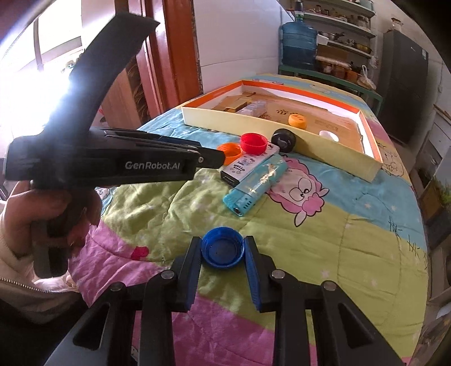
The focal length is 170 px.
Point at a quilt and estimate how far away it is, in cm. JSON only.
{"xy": [324, 239], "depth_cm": 12.3}
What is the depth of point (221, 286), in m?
0.11
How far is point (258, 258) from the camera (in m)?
0.09
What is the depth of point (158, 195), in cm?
16.8
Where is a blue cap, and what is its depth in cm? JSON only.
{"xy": [222, 250], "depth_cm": 12.2}
